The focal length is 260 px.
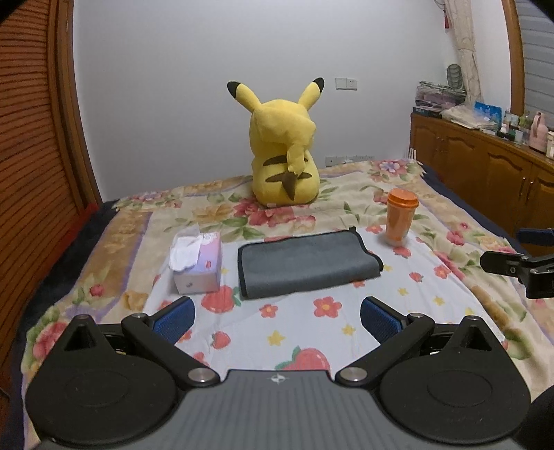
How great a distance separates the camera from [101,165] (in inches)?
62.29

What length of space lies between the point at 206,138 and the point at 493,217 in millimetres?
1957

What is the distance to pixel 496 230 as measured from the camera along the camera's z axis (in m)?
0.678

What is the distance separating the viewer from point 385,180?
1.054 m

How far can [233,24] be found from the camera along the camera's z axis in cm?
125.0

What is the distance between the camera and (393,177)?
1079 millimetres

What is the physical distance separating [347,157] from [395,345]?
202.3 cm

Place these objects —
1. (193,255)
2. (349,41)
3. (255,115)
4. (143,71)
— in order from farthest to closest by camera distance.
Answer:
1. (349,41)
2. (143,71)
3. (255,115)
4. (193,255)

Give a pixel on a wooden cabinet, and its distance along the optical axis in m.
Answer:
(492, 173), 1.083 m

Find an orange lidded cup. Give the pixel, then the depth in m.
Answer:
(400,216), 0.573 m

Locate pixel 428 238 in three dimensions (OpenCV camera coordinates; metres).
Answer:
(0.433, -0.004, 0.665)

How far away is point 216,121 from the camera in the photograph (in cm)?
160.8

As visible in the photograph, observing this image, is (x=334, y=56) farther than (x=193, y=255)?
Yes

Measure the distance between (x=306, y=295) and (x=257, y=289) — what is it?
97 millimetres

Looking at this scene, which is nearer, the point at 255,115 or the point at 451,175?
the point at 255,115

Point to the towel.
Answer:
[307, 264]

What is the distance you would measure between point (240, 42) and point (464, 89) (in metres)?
1.705

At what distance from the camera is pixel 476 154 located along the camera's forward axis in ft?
3.874

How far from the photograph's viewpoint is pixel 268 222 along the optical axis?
80.5cm

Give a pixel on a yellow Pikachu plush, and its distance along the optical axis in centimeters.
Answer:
(284, 151), 80.5 centimeters

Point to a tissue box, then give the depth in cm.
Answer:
(198,264), 50.1 cm

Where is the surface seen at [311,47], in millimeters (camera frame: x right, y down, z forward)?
(220, -1338, 1415)
